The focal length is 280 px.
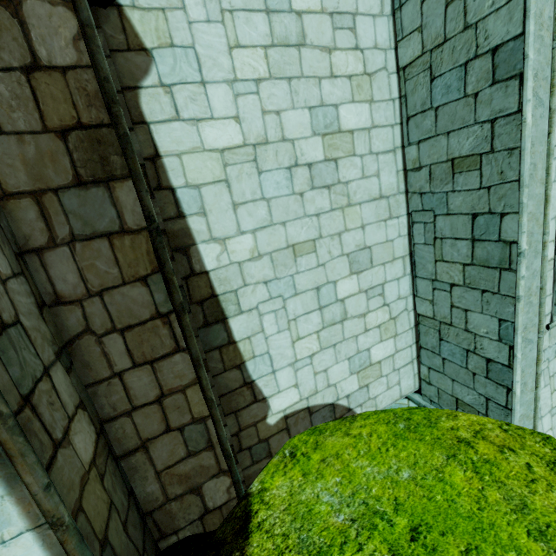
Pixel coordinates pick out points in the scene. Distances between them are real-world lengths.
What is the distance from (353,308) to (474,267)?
169 centimetres

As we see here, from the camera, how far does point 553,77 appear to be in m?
2.82

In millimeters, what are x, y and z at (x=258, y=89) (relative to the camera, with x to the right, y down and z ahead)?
(-226, -2179, 3221)

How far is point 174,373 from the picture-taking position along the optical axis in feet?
8.84

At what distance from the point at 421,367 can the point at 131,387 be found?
4682mm

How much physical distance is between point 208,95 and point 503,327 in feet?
14.7

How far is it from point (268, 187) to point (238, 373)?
2479 millimetres

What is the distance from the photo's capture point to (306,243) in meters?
3.82

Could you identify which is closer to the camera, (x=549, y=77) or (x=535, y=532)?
(x=535, y=532)

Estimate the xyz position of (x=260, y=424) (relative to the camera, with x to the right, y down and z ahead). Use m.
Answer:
(-0.26, 2.12, 4.03)

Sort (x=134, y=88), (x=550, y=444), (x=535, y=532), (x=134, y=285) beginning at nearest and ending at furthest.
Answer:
1. (x=535, y=532)
2. (x=550, y=444)
3. (x=134, y=285)
4. (x=134, y=88)

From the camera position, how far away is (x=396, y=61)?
3887mm

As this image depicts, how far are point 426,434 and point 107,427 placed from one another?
263cm

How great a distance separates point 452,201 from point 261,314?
9.60ft

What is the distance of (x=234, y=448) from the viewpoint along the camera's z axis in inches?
154

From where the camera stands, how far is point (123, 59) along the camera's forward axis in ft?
8.81

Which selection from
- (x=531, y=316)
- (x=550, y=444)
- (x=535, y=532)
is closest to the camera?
(x=535, y=532)

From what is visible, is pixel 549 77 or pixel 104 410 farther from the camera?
pixel 549 77

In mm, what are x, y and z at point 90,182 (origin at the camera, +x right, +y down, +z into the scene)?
(-1463, -743, 2172)

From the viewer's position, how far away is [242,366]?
148 inches

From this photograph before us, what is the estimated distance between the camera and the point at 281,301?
150 inches

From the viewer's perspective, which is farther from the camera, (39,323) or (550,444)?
(39,323)

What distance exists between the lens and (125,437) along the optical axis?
2.62 metres
